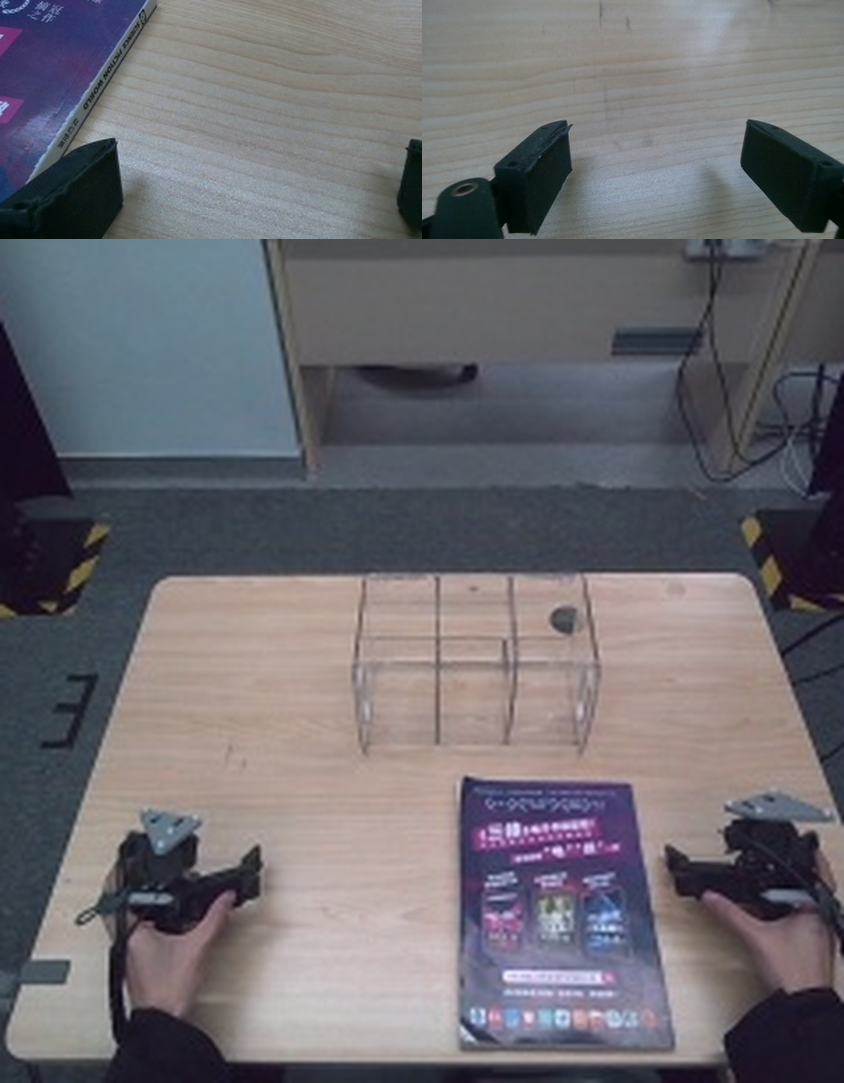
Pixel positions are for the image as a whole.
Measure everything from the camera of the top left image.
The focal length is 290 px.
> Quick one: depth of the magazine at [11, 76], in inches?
About 4.5 inches.
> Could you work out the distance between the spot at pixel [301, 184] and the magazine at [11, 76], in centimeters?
About 11.4 centimeters.
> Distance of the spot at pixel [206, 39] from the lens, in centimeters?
About 12.9 centimeters.
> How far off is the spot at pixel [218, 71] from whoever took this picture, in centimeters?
About 12.0 centimeters.
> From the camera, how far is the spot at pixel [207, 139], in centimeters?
About 10.6 centimeters.
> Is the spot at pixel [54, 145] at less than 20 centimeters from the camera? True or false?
True.
